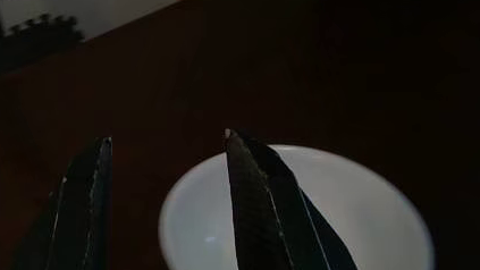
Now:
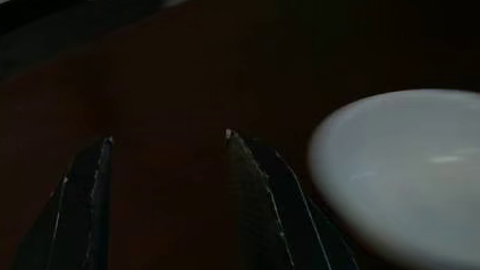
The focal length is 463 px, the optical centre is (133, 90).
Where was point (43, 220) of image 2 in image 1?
on the gripper
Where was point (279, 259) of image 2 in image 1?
on the gripper
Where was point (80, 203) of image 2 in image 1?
on the gripper
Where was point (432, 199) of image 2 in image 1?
hidden
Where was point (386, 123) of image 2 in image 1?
hidden
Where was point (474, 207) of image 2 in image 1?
out of view
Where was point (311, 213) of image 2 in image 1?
on the gripper
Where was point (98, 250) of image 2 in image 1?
on the gripper
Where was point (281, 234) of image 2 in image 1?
on the gripper
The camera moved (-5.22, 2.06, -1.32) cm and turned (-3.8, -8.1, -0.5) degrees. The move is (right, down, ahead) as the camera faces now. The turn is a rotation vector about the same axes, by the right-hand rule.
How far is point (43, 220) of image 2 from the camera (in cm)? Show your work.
In image 1: it moves with the camera, so can't triangulate
Depth by eye ≈ 7.8 cm
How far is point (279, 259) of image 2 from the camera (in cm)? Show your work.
In image 1: it moves with the camera, so can't triangulate
Depth by eye ≈ 7.3 cm
